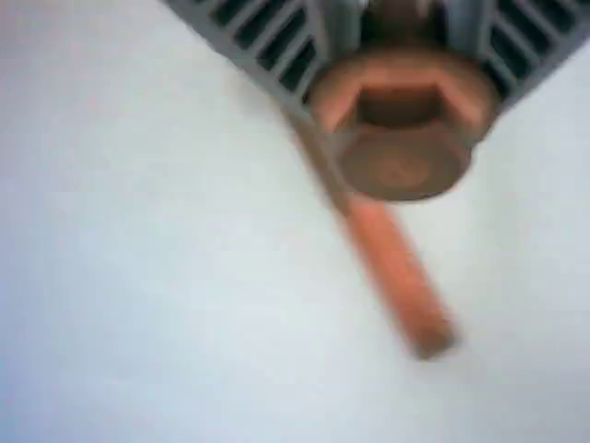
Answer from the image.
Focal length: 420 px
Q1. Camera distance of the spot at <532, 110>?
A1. 17.8 cm

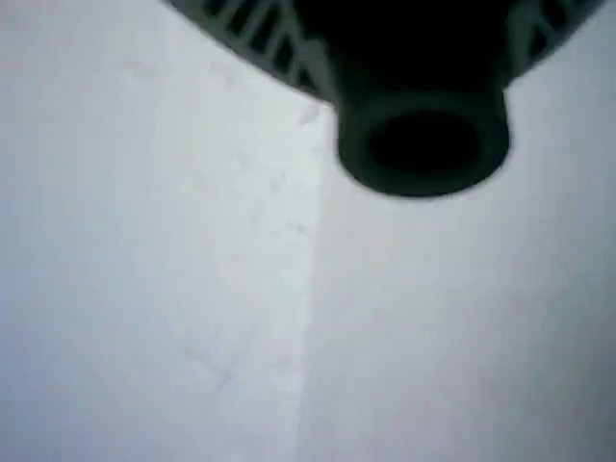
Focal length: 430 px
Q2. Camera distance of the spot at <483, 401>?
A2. 25.6 cm

